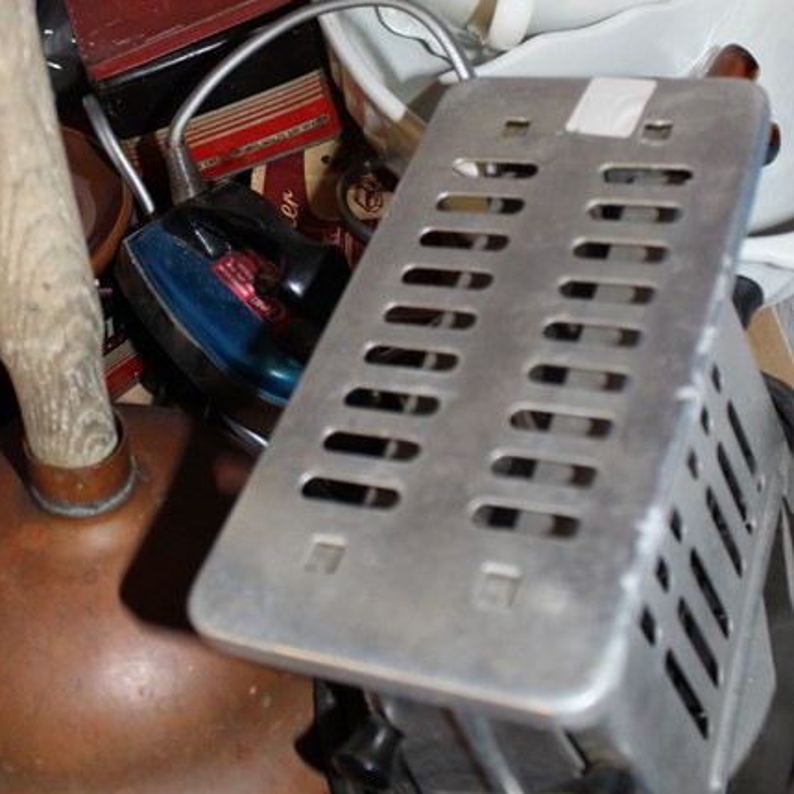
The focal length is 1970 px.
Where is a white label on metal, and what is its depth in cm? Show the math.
Position in the image: (612, 106)
Opposite edges: (567, 126), (654, 85)
Apparent size = sqrt((654 - 567)**2 + (126 - 85)**2) = 96 px
True size ~ 3.0 cm
Distance from the camera = focal length * true size / apparent size = 1970 * 3.0 / 96 = 61.6 cm
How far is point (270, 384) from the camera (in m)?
0.795
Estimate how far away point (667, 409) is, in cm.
55.4
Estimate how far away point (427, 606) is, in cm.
53.2
